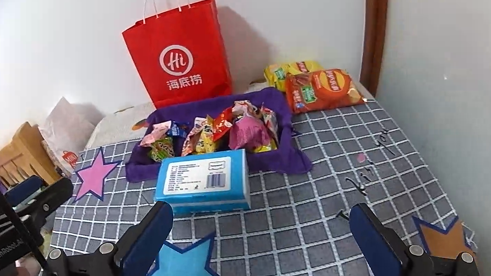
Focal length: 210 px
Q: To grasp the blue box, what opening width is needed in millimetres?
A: 97 mm, roughly.
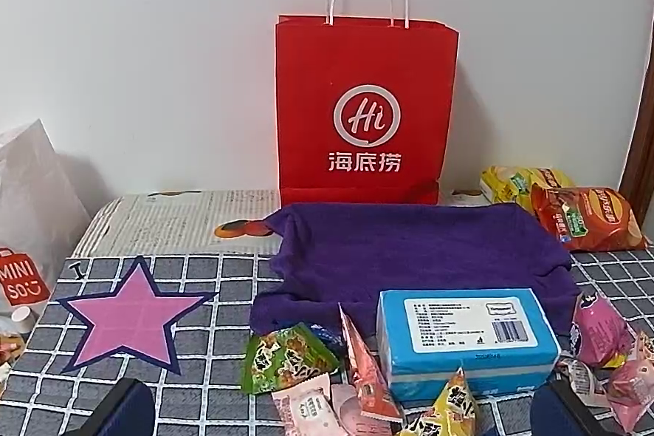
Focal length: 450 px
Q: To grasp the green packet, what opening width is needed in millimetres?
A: 49 mm, roughly.
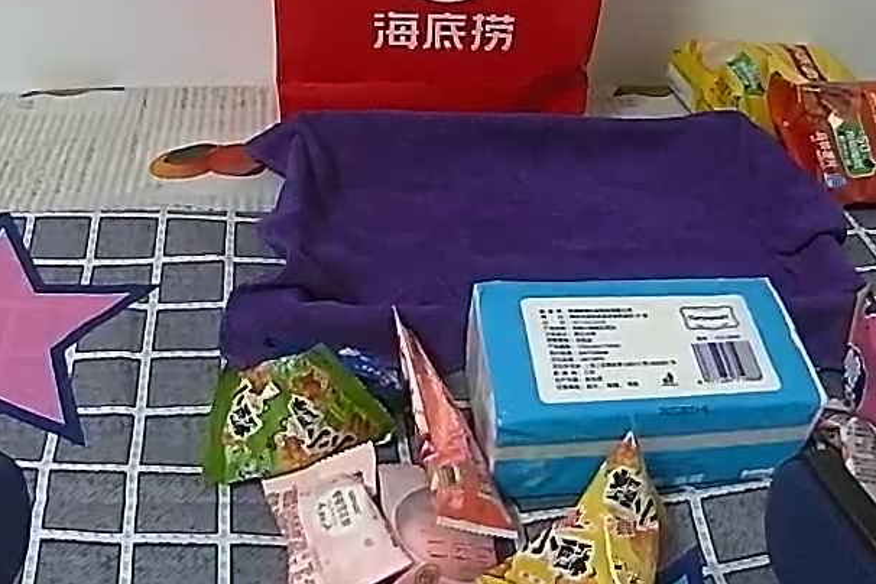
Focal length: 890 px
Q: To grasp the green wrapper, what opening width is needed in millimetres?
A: 50 mm, roughly.
